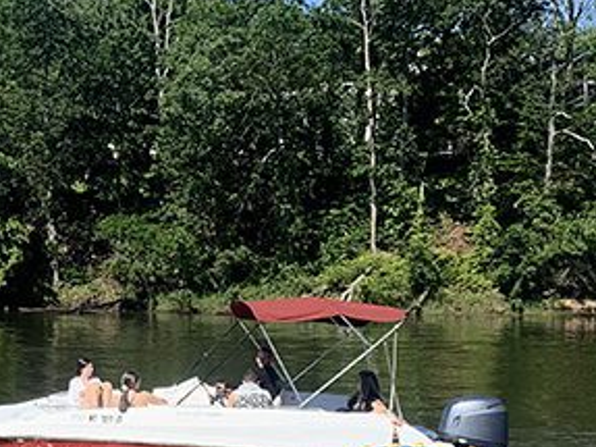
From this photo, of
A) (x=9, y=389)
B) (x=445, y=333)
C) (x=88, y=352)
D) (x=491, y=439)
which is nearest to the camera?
(x=491, y=439)

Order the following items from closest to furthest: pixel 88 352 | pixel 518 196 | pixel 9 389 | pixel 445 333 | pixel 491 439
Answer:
pixel 491 439 < pixel 9 389 < pixel 88 352 < pixel 445 333 < pixel 518 196

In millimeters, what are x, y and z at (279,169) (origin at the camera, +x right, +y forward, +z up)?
(-1007, 66907, 2889)

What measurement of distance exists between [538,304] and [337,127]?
14695 millimetres

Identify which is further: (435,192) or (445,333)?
(435,192)

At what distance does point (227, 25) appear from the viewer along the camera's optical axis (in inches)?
2775

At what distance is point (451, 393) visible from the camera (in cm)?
2874

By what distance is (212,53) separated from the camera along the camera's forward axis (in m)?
64.6

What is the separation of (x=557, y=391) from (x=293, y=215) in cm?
3819

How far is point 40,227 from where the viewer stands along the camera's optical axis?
67.2 meters

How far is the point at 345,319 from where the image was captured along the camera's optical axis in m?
20.2

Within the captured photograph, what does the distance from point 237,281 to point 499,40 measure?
2009cm

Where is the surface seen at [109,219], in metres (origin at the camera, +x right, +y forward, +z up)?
(-10.10, 66.29, 0.22)

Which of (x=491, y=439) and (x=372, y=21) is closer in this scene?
(x=491, y=439)

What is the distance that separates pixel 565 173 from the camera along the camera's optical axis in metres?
68.0

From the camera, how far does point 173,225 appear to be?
65.3 m

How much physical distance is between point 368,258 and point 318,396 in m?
42.4

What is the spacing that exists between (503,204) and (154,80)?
812 inches

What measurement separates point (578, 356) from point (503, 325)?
14877 millimetres

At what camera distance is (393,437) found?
1788 cm

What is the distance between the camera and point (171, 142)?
6589cm

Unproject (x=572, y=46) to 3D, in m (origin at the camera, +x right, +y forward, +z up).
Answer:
(14.31, 66.65, 9.26)

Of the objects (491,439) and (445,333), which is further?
(445,333)
